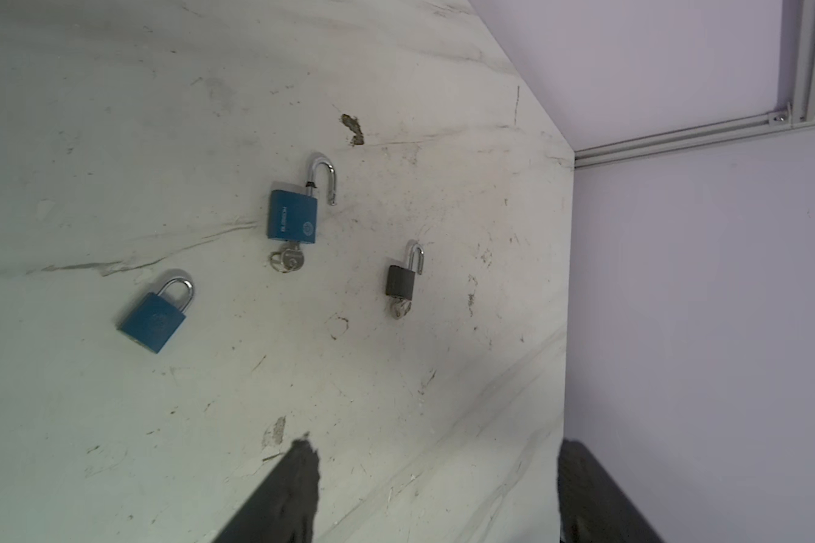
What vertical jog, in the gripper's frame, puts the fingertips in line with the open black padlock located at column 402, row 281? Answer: down: 5.5 inches
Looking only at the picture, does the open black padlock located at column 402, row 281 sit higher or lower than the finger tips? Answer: higher
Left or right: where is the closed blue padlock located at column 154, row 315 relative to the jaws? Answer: left
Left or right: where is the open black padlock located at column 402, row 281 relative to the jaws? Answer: left
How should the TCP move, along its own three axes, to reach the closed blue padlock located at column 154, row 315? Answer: left: 6.5 inches, down: 2.4 inches, forward: 5.3 inches
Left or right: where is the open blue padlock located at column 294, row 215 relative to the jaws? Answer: left
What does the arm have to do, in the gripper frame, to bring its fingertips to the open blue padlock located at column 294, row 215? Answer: left: 4.4 inches, down: 1.7 inches, forward: 8.9 inches
